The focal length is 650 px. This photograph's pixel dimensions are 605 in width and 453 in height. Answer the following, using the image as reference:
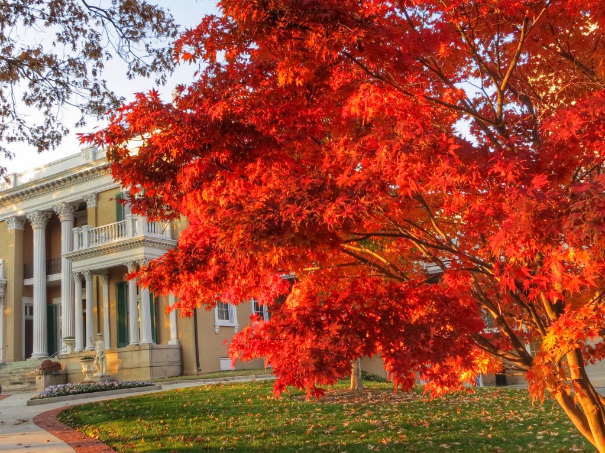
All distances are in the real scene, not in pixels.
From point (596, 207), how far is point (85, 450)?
7.91 meters

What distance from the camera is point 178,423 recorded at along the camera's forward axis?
1071 centimetres

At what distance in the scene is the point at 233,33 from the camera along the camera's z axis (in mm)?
5872

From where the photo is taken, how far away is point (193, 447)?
8.94m

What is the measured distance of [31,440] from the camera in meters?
10.2

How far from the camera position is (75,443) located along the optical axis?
966 centimetres

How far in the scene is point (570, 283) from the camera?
4006mm

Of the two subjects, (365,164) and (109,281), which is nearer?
(365,164)

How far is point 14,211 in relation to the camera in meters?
32.1

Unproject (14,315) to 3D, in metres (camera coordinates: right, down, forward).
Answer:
(-14.08, 4.34, 31.15)

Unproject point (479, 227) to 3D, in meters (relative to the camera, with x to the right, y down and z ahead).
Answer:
(1.25, 0.01, 4.70)

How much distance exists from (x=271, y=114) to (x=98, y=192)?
2459 centimetres

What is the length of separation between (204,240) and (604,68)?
4.22 m

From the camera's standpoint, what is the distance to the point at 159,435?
32.1ft

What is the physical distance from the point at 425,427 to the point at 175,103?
6.44 meters

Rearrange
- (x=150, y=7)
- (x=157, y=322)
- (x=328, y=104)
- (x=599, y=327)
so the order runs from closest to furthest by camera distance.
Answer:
(x=599, y=327) → (x=328, y=104) → (x=150, y=7) → (x=157, y=322)

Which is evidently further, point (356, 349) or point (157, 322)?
point (157, 322)

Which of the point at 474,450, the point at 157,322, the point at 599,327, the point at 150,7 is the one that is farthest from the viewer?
the point at 157,322

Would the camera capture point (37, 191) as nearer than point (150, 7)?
No

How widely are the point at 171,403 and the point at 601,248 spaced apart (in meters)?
10.7

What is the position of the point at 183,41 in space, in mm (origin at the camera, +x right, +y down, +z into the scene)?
(-1176, -1828, 6361)

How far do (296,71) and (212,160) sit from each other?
106 cm

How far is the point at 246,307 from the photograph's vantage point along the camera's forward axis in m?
29.2
